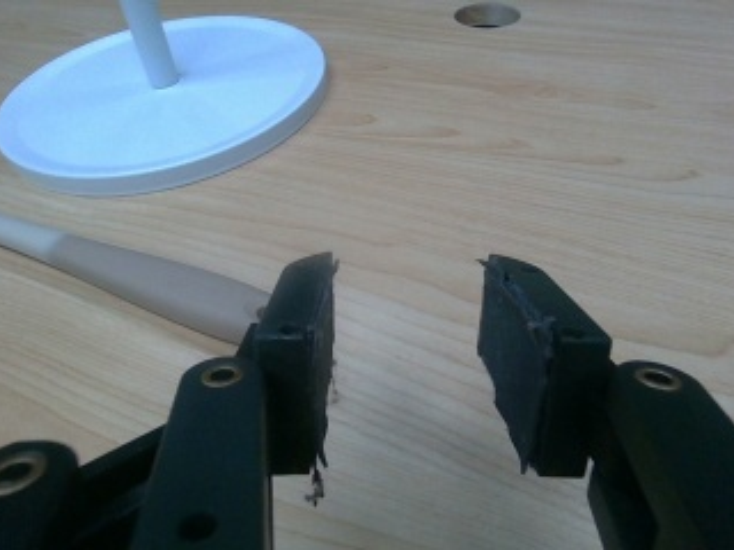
Is pixel [241, 179] more remote from the camera than the spoon at [47, 244]? Reply YES or NO.
YES
Which lies at the greater depth: pixel [402, 459] or pixel [65, 514]?
I think pixel [402, 459].
Find the distance between pixel [368, 283] and the camera.
Roughly 205 mm.
How far is the handle at [143, 276] from where the picture was taken?
Roughly 204 mm from the viewpoint.
Tell me the distance from the viewpoint to pixel [76, 360].
Roughly 188 mm.
How far is pixel [464, 129] from where the picture was taken?
The camera is 276 mm from pixel [464, 129].
Where along the depth axis is pixel [221, 205], counting from the camera?
245 mm, roughly.
